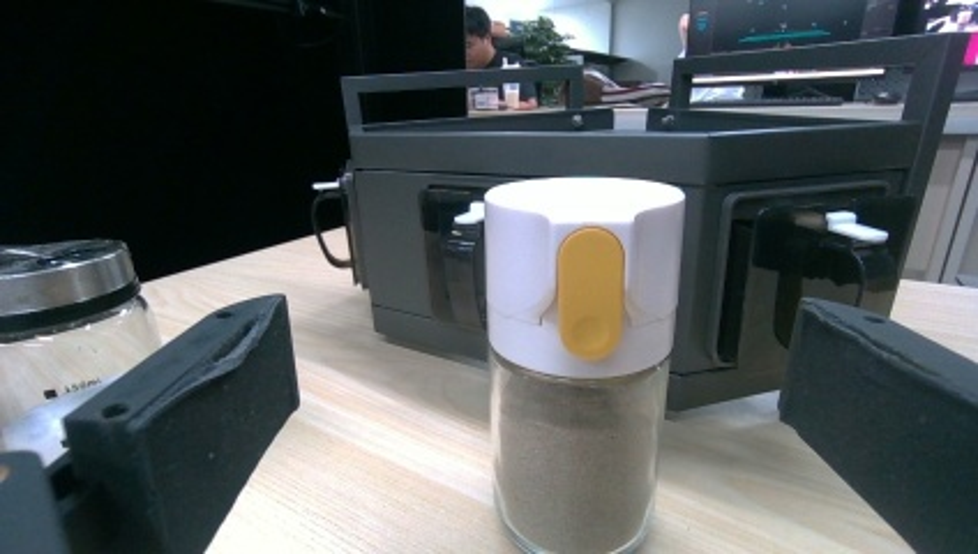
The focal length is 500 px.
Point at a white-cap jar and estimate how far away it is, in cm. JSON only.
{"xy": [582, 356], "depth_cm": 12.3}
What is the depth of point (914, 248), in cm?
135.6
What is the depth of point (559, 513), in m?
0.16
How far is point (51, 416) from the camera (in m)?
0.20
